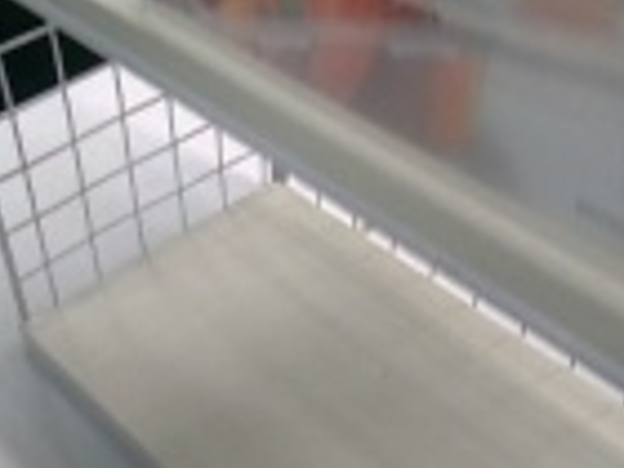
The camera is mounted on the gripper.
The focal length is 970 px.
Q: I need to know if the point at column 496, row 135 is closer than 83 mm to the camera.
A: no
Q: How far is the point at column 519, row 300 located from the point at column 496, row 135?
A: 30 mm
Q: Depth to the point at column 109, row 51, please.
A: 251 mm
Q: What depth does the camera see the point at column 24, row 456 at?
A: 381 mm
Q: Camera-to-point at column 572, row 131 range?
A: 155 mm
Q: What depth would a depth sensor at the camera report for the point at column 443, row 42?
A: 168 mm
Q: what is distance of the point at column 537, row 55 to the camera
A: 154 mm
